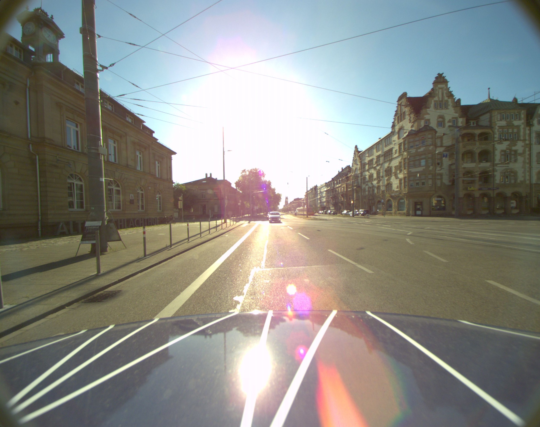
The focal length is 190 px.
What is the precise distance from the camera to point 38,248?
8878 mm

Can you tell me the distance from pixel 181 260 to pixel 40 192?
12.6 meters

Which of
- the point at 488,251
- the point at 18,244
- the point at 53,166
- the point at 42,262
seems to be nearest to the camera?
the point at 42,262

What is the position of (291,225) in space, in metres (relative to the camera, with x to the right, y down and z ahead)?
(2.39, 1.09, 21.83)

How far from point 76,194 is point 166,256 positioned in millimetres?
13003

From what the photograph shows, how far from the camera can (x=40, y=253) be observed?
774 centimetres

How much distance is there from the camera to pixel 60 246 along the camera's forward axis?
9.43 meters

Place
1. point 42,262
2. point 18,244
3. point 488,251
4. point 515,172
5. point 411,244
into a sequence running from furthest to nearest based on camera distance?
point 515,172
point 18,244
point 411,244
point 488,251
point 42,262

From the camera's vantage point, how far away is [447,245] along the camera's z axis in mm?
8483

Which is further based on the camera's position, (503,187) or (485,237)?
(503,187)

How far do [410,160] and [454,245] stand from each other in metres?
34.3

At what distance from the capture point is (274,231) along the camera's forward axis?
50.6 ft

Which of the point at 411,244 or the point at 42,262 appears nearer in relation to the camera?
the point at 42,262

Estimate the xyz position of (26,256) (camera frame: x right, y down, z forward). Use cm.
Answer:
(-926, 156, 719)

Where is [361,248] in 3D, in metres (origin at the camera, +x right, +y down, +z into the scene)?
(3.94, 1.42, 8.23)

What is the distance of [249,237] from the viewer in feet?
42.0

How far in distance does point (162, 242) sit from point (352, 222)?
22496mm

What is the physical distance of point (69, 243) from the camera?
33.2 ft

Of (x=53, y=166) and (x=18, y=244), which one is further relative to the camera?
(x=53, y=166)

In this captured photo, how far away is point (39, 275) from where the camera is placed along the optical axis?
5213 mm

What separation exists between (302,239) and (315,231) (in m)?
4.40

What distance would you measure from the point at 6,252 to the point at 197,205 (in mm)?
48294

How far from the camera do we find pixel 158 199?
2338 centimetres
